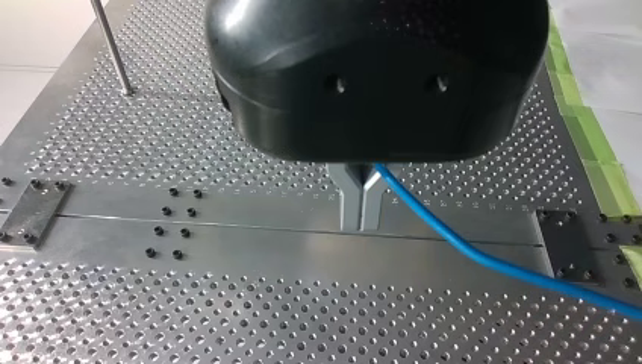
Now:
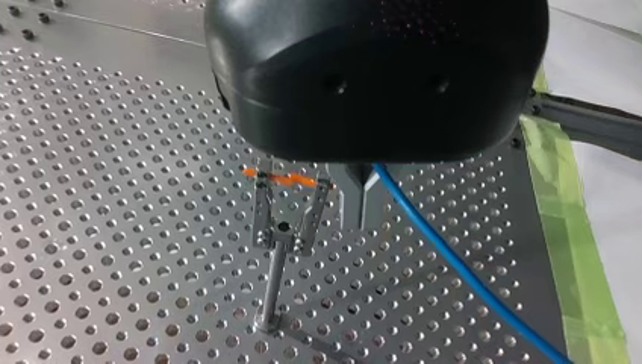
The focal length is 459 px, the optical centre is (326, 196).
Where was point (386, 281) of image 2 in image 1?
out of view
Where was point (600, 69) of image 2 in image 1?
out of view
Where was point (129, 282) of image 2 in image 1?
out of view
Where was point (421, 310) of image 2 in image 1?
out of view
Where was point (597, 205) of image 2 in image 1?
out of view
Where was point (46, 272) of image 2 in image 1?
out of view
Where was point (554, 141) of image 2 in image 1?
out of view
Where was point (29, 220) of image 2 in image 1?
out of view
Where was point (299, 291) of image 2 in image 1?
out of view
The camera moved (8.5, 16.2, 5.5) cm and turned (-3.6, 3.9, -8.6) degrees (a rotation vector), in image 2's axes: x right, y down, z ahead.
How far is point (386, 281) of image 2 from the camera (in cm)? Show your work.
In image 1: out of view, so can't triangulate
Depth by eye ≈ 35.8 cm
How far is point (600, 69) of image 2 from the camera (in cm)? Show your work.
In image 1: out of view, so can't triangulate
Depth by eye ≈ 59.5 cm
